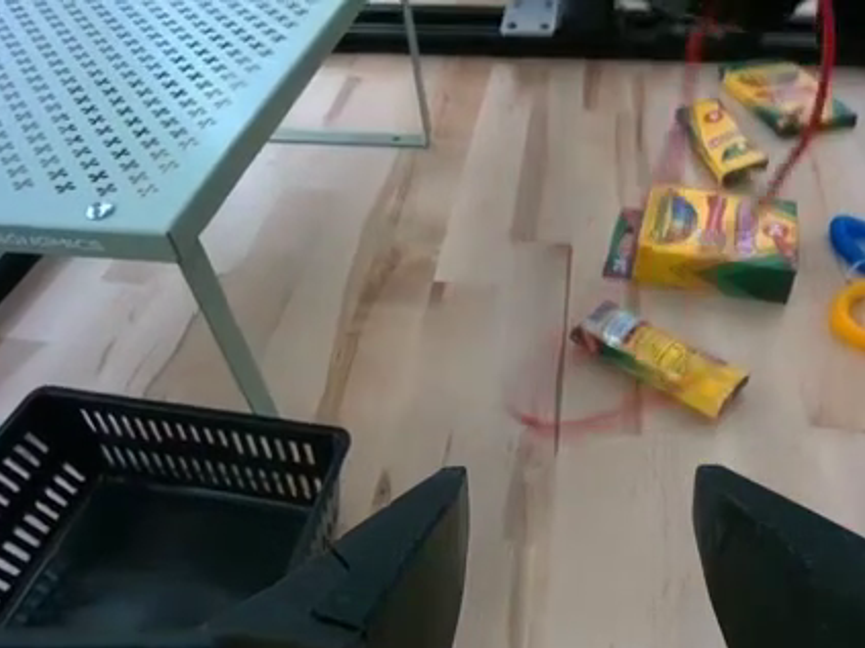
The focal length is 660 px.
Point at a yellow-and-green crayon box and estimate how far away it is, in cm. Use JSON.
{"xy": [722, 146], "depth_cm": 49.2}
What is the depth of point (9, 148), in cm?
25.2
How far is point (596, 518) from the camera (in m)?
0.311
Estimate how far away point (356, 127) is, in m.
0.551
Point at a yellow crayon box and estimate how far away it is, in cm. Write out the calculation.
Pixel: (673, 366)
Endpoints: (586, 321), (733, 397)
Size in pixels = √((733 - 586)² + (397 - 321)²) = 165 px
Physical size ≈ 8.9 cm
Distance from the camera = focal length · physical size / size in pixels = 660 · 8.9 / 165 = 35.6 cm
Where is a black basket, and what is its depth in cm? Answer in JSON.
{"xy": [133, 510], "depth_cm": 31.5}
